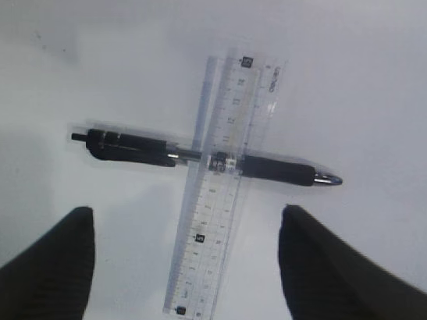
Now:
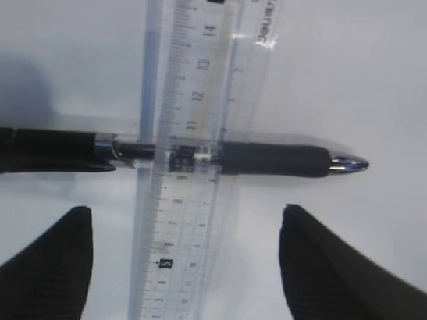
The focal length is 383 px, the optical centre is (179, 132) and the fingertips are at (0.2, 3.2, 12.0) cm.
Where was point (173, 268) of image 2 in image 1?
[205, 242]
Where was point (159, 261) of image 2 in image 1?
[195, 236]
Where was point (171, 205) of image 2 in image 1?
[208, 193]
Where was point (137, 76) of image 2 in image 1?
[196, 107]
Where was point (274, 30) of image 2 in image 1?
[278, 85]
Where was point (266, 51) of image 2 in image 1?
[273, 96]
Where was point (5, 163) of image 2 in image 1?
[112, 153]
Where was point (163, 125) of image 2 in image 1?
[208, 137]
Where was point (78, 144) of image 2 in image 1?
[155, 146]
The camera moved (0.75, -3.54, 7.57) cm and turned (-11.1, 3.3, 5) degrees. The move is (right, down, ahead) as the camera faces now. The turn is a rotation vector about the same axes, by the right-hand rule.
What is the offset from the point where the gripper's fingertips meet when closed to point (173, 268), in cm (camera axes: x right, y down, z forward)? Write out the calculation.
Match in image 1: (205, 242)
Lens distortion: small
Without the rotation = (205, 242) rotated by (11.1, -3.3, -5) degrees = (188, 163)
Shift in y = 163 - 268 = -105 px
Pixels from centre = 163 - 132 = 31 px
Depth = (focal length * move down - pixels from centre * move ahead) / shift = (383 * (-3.54) - 31 * 7.57) / (-105) = (-1355.82 - 234.67) / (-105) = -1590.49 / (-105) = 15.1 cm
Right of the camera = (x - centre x) * depth / focal length = (173 - 179) * 15.1 / 383 = -0.2 cm
Down from the camera = (y - centre y) * depth / focal length = (268 - 132) * 15.1 / 383 = 5.4 cm
From the fingertips = (right, down, depth) - fingertips = (-0.2, 5.4, 15.1) - (0.2, 3.2, 12.0) = (-0.4, 2.2, 3.1) cm
Would closing now pinch that exact spot? no
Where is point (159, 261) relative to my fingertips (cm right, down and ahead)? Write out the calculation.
Match in image 1: (195, 236)
Lens distortion: small
Without the rotation = (195, 236) rotated by (11.1, -3.3, -5) degrees = (178, 159)
Shift in y = 159 - 261 = -102 px
Pixels from centre = 159 - 132 = 27 px
Depth = (focal length * move down - pixels from centre * move ahead) / shift = (383 * (-3.54) - 27 * 7.57) / (-102) = (-1355.82 - 204.39) / (-102) = -1560.21 / (-102) = 15.3 cm
Right of the camera = (x - centre x) * depth / focal length = (159 - 179) * 15.3 / 383 = -0.8 cm
Down from the camera = (y - centre y) * depth / focal length = (261 - 132) * 15.3 / 383 = 5.2 cm
From the fingertips = (right, down, depth) - fingertips = (-0.8, 5.2, 15.3) - (0.2, 3.2, 12.0) = (-1.0, 2.0, 3.3) cm
Would closing now pinch that exact spot? no
